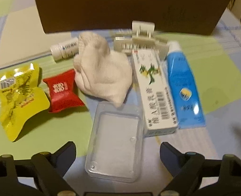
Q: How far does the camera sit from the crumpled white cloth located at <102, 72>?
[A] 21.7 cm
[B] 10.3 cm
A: A
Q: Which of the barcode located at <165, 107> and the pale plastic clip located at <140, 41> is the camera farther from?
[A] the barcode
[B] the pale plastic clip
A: B
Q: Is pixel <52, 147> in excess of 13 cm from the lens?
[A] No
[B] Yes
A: B
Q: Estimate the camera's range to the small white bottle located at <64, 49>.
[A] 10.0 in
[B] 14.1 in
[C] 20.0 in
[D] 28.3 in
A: A
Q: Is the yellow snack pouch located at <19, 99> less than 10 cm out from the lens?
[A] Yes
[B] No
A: B
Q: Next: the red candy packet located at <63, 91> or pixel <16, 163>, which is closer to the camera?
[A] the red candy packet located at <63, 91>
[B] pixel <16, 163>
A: B
